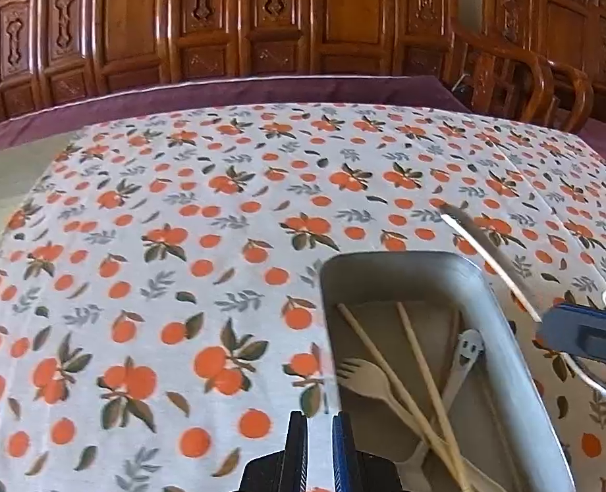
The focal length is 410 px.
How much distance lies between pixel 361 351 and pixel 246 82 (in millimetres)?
1053

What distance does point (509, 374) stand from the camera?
0.231 metres

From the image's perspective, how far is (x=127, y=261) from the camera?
361 millimetres

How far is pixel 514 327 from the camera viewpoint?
0.306 m

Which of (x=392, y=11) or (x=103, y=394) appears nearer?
(x=103, y=394)

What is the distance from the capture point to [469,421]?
0.786 feet

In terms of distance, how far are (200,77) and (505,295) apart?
3.893ft

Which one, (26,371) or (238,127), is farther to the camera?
(238,127)

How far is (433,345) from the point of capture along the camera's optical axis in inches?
11.37

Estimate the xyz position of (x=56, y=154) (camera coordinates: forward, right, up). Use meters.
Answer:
(0.567, -0.400, 0.168)

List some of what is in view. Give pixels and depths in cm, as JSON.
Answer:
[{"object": "cloth", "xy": [91, 271], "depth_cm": 35.1}]

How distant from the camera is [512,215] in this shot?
44.0 cm

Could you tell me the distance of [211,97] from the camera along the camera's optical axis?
3.443 feet

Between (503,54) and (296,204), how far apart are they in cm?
82.5

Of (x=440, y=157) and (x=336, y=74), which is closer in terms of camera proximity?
(x=440, y=157)

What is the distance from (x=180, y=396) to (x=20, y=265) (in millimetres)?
263

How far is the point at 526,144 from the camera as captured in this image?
62.7cm

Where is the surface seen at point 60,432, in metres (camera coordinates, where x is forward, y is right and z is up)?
(0.226, -0.174, -0.121)
